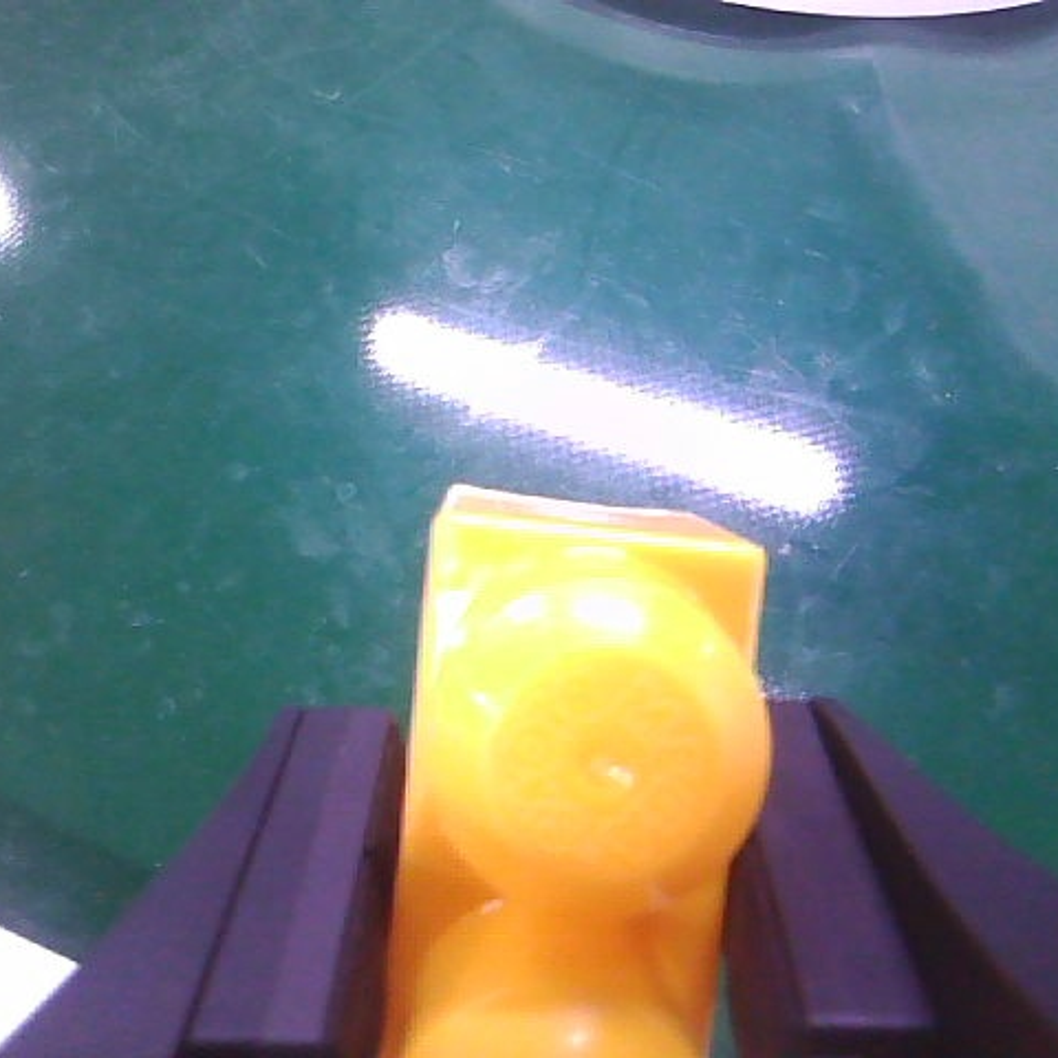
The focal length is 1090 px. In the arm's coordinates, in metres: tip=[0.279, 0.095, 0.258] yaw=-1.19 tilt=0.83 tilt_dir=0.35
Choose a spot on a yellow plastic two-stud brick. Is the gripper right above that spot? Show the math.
Yellow plastic two-stud brick: pixel (589, 664)
Where the gripper would land: (557, 765)
Offset right in the picture ≈ 0.000 m
Offset up in the picture ≈ 0.001 m
Picture right, in the arm's axes = (cos(yaw), sin(yaw)) = (cos(-1.19), sin(-1.19)) = (0.372, -0.928)
Picture up, in the arm's axes = (-sin(yaw), cos(yaw)) = (0.928, 0.372)
Move = offset right · picture right + offset up · picture up = 0.000 · (0.372, -0.928) + 0.001 · (0.928, 0.372) = (0.001, 0.000) m
Target = tip + move = (0.279, 0.095) + (0.001, 0.000) = (0.280, 0.095) m
Distance to move = √(0.001² + 0.000²) = 0.001 m
Lined up (within 0.02 m)? 0.001 < 0.02, so yes
